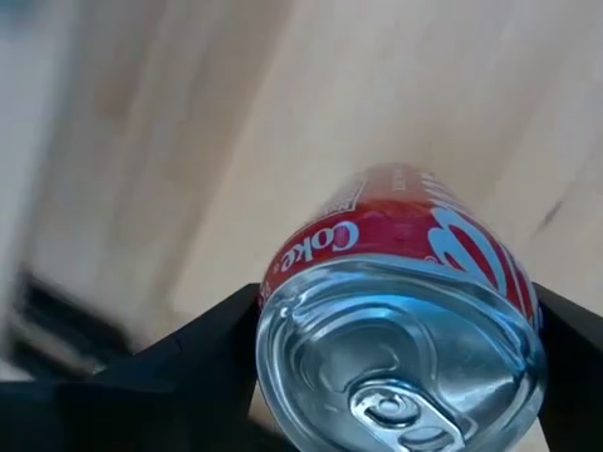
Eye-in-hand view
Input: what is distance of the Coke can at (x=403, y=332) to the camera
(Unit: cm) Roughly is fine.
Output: 7 centimeters
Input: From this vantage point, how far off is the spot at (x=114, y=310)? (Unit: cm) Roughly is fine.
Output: 39 centimeters
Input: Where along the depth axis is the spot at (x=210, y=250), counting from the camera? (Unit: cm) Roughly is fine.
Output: 36 centimeters
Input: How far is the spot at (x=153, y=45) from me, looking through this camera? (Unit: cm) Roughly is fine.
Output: 33 centimeters
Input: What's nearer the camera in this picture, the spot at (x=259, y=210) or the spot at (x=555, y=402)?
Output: The spot at (x=555, y=402)
